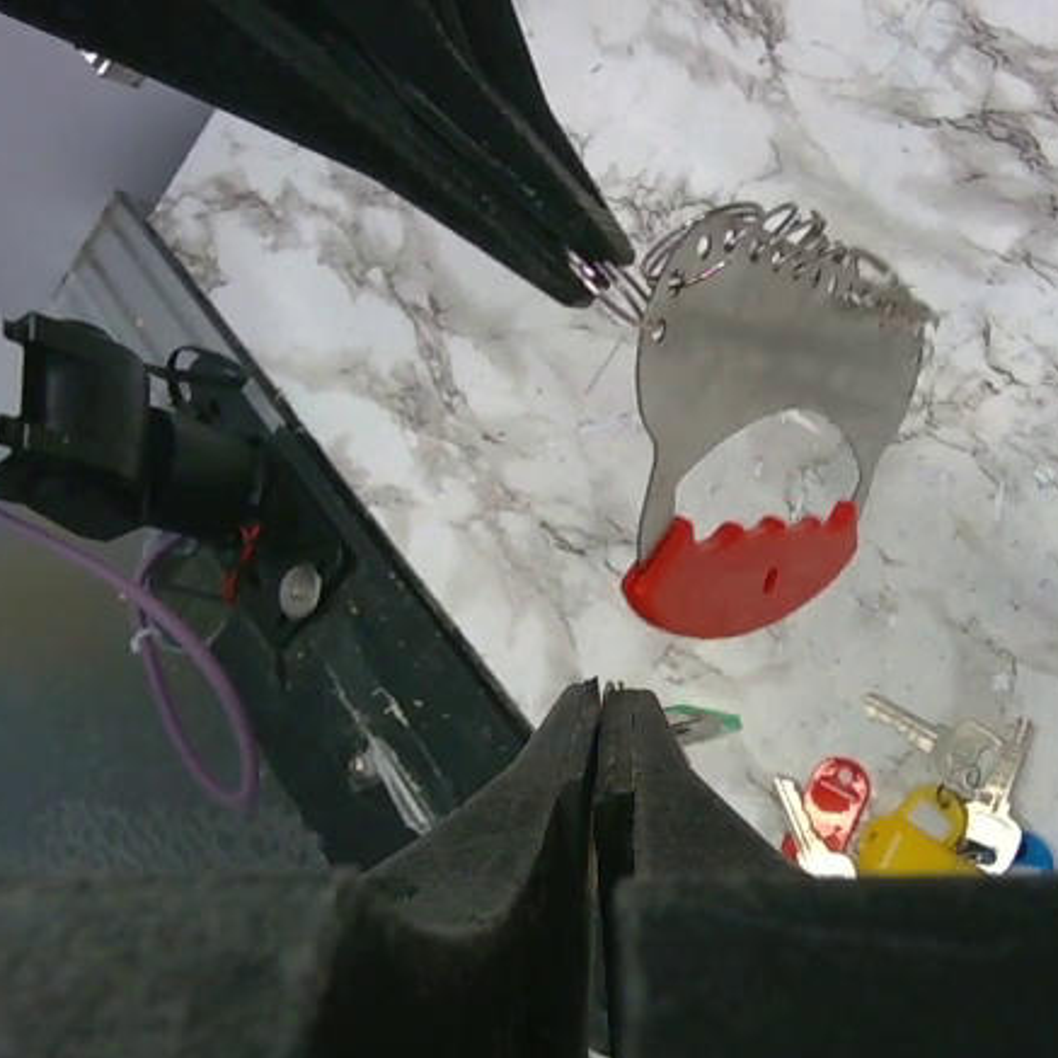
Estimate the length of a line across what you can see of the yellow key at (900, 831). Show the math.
Actual size ≈ 3.5 cm
Endpoints: (863, 831), (964, 831)
Size in pixels = 964 − 863 = 101 px
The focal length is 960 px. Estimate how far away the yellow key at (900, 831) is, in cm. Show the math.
Depth = focal length × actual size / size in pixels = 960 × 3.5 / 101 = 33.3 cm
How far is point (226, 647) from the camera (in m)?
0.53
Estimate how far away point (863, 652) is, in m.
0.35
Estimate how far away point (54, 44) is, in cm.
59.0
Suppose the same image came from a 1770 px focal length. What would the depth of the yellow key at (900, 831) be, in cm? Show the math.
Depth = focal length × actual size / size in pixels = 1770 × 3.5 / 101 = 61.3 cm
